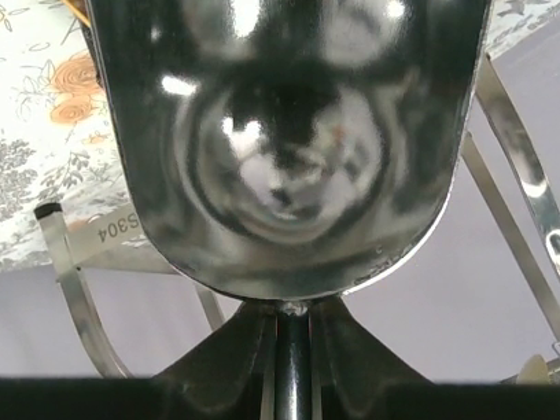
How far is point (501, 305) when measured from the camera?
0.68 metres

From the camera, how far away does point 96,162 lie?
449mm

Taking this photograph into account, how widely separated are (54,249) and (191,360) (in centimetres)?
44.1

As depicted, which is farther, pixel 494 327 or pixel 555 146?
pixel 494 327

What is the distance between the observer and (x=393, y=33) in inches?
3.40

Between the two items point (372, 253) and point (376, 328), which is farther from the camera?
point (376, 328)

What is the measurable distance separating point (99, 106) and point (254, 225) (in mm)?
301

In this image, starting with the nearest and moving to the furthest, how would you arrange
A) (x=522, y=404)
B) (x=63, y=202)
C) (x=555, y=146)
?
(x=522, y=404)
(x=63, y=202)
(x=555, y=146)

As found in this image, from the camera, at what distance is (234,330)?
0.319ft

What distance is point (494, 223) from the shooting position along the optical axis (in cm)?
66.6

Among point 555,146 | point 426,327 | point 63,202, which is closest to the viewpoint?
point 63,202

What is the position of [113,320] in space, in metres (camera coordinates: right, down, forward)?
(-0.223, 0.148, 0.730)

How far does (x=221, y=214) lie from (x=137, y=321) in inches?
27.40

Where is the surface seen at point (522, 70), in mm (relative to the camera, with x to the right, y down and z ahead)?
(290, -167, 632)

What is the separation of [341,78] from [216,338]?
0.05 meters

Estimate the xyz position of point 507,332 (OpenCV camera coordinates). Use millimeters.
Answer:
(289, 156, 674)

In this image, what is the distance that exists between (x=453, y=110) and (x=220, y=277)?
0.170 feet

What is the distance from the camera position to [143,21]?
0.09 m

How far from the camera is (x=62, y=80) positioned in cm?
32.5

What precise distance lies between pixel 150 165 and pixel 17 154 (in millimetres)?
330

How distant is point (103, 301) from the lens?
0.73m

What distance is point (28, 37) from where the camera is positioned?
0.913 feet

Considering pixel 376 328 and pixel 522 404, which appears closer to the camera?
pixel 522 404
